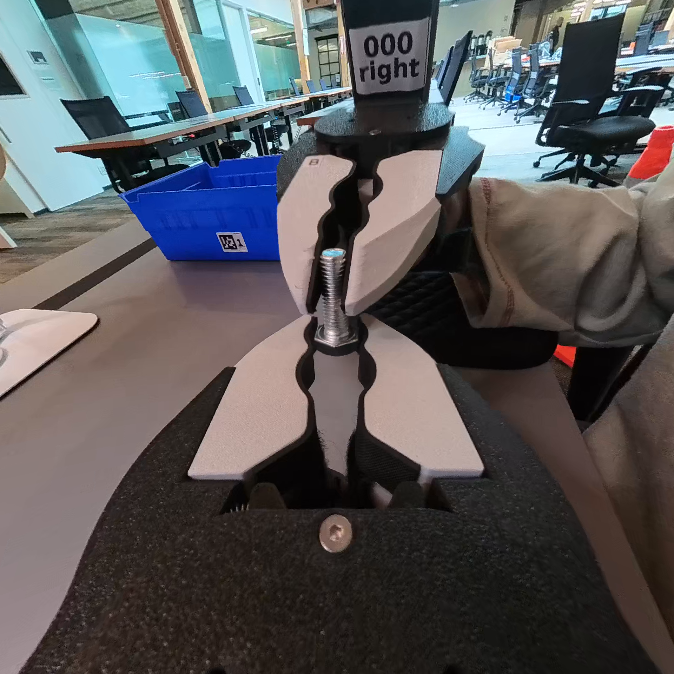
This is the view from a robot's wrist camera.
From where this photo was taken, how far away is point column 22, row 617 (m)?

Approx. 0.141 m

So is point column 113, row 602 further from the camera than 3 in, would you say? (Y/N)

N

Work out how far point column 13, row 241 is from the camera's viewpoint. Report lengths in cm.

Approx. 301.2 cm

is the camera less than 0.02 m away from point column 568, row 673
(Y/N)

N

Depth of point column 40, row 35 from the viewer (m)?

Approx. 3.507 m

